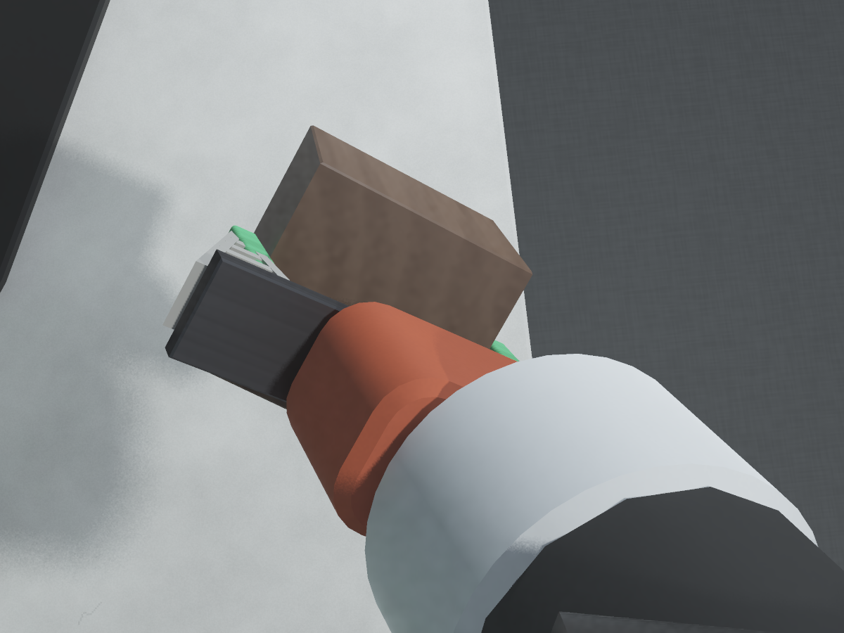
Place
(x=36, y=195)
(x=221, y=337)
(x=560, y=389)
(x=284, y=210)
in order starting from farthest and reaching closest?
(x=36, y=195)
(x=284, y=210)
(x=221, y=337)
(x=560, y=389)

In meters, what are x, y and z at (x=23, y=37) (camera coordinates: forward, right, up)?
(0.683, -0.195, 0.136)

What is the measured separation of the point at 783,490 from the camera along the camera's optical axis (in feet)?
4.540

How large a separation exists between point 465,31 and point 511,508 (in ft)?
1.656

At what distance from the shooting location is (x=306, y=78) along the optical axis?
688mm

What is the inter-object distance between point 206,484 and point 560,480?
43.6 centimetres

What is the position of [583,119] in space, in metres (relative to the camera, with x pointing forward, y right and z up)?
(1.488, 0.172, 0.210)

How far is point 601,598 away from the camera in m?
0.199

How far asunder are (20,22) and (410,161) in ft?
0.667

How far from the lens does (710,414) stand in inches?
55.28

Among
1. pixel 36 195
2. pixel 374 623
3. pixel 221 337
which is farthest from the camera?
pixel 36 195

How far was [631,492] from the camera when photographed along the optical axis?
0.215 m

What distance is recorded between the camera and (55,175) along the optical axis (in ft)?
2.214

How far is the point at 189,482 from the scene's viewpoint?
63.6 centimetres

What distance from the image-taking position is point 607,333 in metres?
1.426

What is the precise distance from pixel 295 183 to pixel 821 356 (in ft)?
3.762

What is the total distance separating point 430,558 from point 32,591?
43.9 centimetres

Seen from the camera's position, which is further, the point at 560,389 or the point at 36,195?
the point at 36,195

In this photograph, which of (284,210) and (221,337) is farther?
(284,210)

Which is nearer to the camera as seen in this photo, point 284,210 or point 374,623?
point 284,210

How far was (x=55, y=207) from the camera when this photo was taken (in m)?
0.671

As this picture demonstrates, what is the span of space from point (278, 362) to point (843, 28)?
4.450ft

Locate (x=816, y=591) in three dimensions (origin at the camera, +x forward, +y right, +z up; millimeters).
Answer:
(192, 54, -38)
